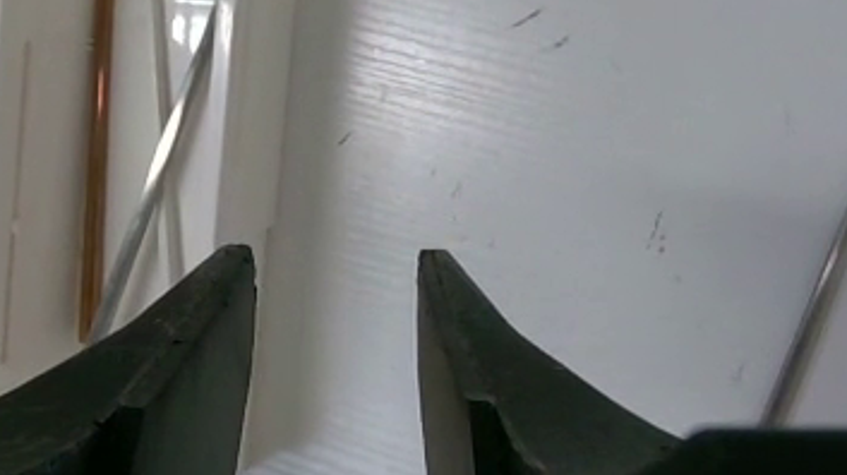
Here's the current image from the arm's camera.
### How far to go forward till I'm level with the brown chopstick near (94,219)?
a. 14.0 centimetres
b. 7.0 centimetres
a.

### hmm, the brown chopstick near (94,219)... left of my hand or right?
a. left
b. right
a.

